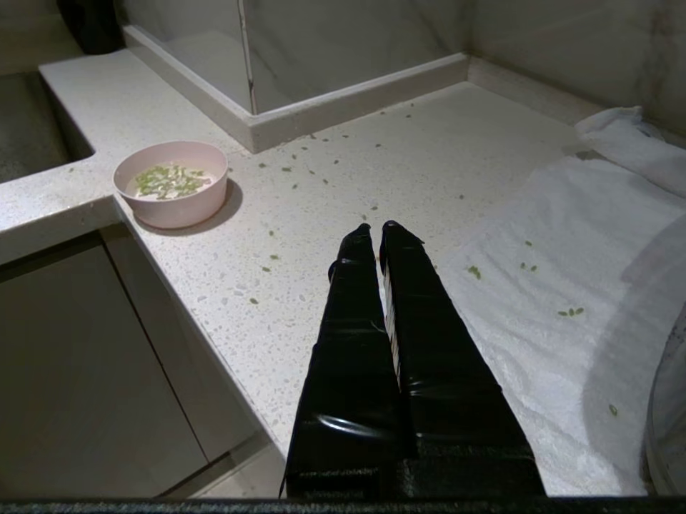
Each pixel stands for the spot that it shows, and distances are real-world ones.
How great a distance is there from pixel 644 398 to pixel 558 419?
0.07 m

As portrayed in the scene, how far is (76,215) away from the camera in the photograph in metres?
0.53

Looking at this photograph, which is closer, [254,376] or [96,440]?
[254,376]

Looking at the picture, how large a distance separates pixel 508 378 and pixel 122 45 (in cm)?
88.5

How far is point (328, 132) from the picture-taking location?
0.65 m

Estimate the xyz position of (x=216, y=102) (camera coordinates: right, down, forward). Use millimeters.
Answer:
(-175, -212, 633)

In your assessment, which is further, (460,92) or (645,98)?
(460,92)

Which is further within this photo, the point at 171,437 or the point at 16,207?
the point at 171,437

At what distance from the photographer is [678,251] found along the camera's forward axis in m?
0.45

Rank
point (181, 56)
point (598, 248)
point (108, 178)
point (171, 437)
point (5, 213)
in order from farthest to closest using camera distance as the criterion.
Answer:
point (171, 437) > point (181, 56) > point (108, 178) > point (5, 213) > point (598, 248)

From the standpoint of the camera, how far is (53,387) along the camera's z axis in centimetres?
65.3

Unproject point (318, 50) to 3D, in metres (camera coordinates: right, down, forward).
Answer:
(-0.033, -0.268, 0.597)

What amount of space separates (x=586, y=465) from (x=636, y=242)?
274 millimetres

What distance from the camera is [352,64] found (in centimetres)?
64.3

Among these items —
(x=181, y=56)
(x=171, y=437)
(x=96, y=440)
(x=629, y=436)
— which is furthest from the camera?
(x=171, y=437)

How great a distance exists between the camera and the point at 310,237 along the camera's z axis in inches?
19.03

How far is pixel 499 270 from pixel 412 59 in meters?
0.41

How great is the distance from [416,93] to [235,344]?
1.702 feet

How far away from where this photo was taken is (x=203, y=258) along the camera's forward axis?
0.46 meters

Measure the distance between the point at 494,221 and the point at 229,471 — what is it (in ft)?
3.04

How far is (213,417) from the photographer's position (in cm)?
92.6

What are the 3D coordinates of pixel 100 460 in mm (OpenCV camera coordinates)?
(-423, 354, 798)

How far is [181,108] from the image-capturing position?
694mm
